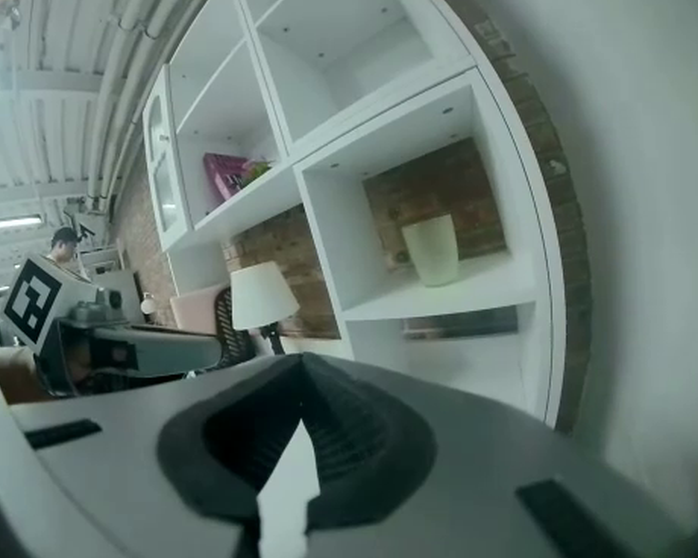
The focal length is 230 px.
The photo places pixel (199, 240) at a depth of 0.67 m.
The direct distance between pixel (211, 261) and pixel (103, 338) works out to 0.83 m.
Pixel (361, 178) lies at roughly 0.48 m from the camera.
